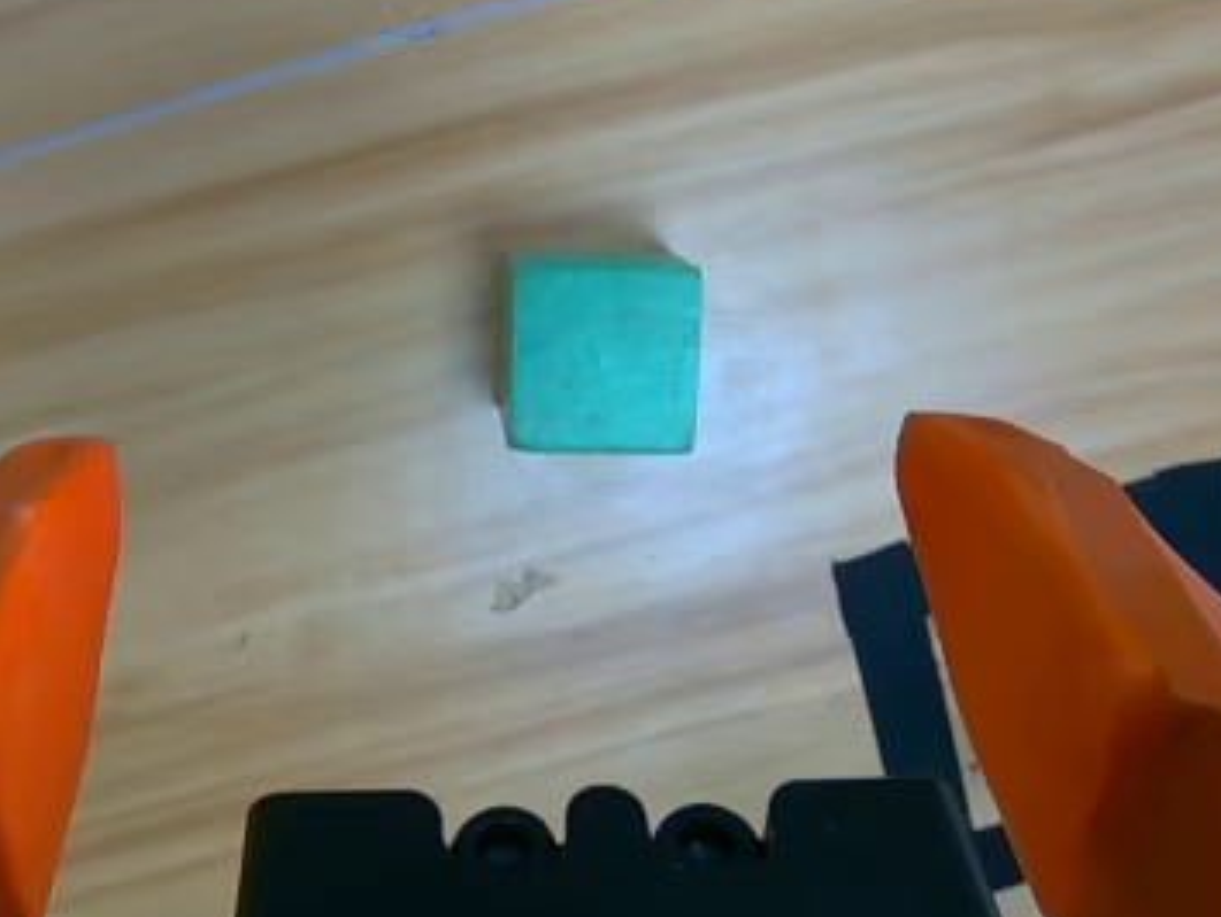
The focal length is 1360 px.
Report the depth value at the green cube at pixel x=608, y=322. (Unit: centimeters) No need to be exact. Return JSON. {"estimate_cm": 29}
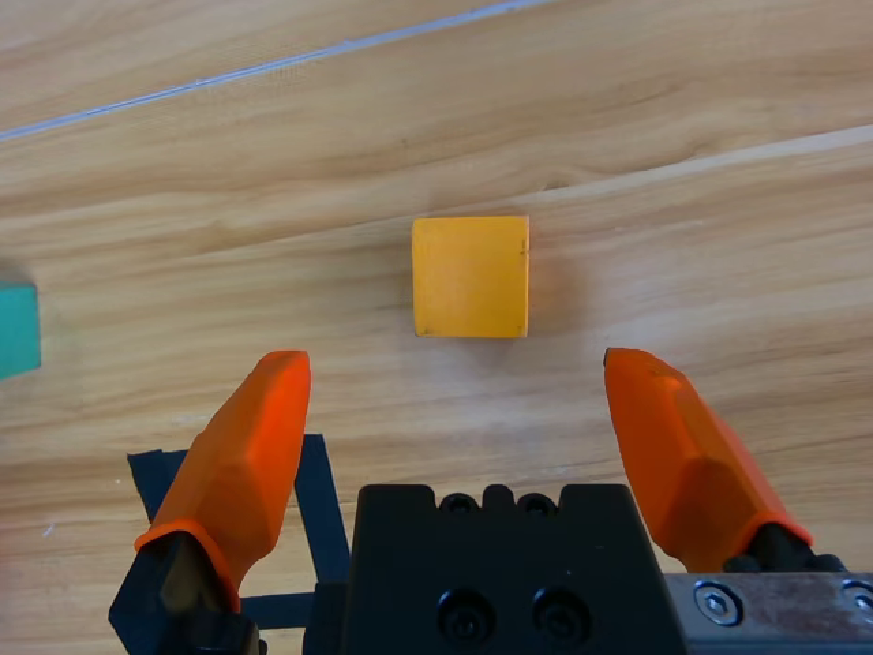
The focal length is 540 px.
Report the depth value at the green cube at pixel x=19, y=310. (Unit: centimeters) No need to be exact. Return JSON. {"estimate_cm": 24}
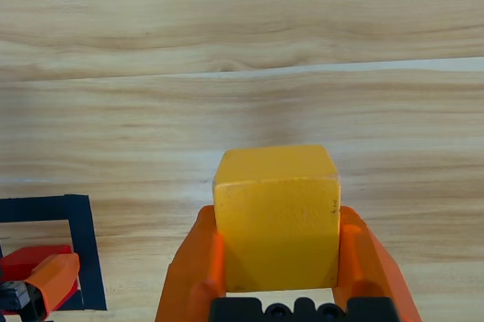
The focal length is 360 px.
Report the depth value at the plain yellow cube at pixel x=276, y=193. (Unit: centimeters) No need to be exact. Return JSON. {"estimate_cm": 12}
